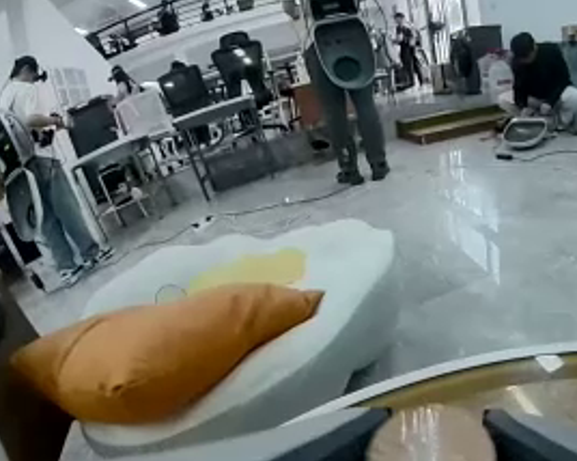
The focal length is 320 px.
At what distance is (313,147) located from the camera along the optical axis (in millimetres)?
3163

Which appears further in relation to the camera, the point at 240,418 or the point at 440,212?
the point at 440,212

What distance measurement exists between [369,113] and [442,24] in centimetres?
339.8

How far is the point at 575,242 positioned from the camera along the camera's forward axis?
799 millimetres

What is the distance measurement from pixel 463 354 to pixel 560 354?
60.8 cm

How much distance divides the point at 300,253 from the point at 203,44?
8.419 metres

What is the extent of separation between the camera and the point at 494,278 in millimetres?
839

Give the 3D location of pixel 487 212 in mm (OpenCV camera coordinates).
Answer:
(842, -92, 1221)

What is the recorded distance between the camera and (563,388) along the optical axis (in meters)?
0.135

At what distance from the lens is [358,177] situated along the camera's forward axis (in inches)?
86.13

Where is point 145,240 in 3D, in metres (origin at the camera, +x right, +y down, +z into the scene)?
(-1.127, 0.067, 2.724)

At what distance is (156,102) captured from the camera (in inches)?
150.22

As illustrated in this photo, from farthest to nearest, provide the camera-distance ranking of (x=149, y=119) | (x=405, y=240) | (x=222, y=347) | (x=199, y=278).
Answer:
(x=149, y=119) → (x=405, y=240) → (x=199, y=278) → (x=222, y=347)

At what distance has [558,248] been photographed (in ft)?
2.671

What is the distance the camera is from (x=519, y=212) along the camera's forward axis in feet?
3.691

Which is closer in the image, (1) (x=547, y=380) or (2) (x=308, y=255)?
(1) (x=547, y=380)

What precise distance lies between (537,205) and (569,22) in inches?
112.08

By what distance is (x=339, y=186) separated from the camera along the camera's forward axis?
2.269 metres

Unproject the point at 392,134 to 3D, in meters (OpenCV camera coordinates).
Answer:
(1.039, -1.037, 3.282)

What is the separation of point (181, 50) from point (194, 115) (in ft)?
20.197

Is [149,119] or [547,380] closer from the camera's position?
[547,380]

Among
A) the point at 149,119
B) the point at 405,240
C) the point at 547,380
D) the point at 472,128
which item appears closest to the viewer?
the point at 547,380

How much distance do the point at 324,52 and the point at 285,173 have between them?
1477mm
